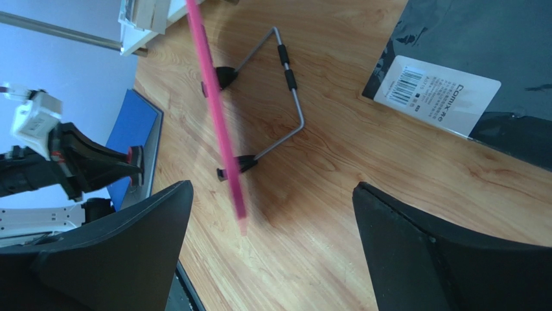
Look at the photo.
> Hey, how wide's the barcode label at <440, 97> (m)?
0.043
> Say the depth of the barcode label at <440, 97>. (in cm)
20.8
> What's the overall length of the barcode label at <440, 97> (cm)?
7.9
